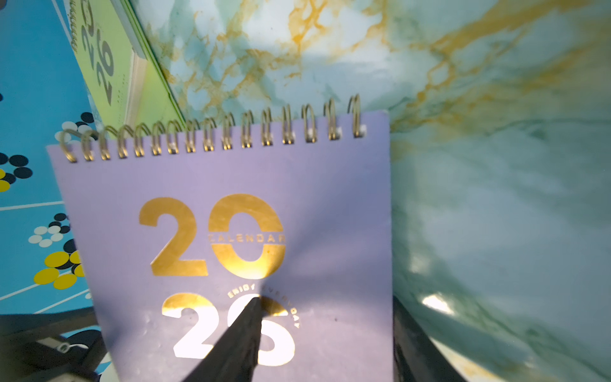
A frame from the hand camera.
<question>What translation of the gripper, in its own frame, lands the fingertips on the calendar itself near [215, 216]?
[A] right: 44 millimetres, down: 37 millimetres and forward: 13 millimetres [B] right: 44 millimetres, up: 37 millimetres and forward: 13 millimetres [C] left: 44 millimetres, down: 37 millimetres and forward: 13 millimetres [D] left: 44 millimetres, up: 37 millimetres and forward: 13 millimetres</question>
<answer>[D]</answer>
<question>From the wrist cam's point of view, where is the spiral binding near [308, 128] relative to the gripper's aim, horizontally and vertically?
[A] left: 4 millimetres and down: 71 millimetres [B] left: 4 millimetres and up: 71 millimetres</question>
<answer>[B]</answer>
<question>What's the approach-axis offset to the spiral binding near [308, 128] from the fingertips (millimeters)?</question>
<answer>16 millimetres</answer>
